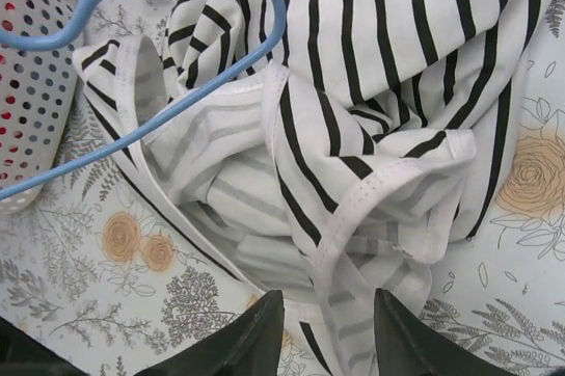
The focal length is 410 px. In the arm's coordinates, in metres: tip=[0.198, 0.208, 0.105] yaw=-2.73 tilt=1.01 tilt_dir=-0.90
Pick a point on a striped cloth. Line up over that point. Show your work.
Striped cloth: pixel (329, 170)
Where the gripper would land: (362, 296)
Gap right in the picture: about 0.000 m
Gap up in the picture: about 0.049 m
Picture right, in the arm's axes = (cos(yaw), sin(yaw)) = (cos(-2.73), sin(-2.73)) = (-0.916, -0.400)
Picture up, in the arm's axes = (-sin(yaw), cos(yaw)) = (0.400, -0.916)
Move = gap right * picture right + gap up * picture up = 0.000 * (-0.916, -0.400) + 0.049 * (0.400, -0.916) = (0.020, -0.045) m
Goal = tip + move = (0.198, 0.208) + (0.020, -0.045) = (0.218, 0.163) m
Distance to move = sqrt(0.020^2 + (-0.045)^2) = 0.049 m
Lined up before moving (within 0.02 m)? 0.049 >= 0.02, so no
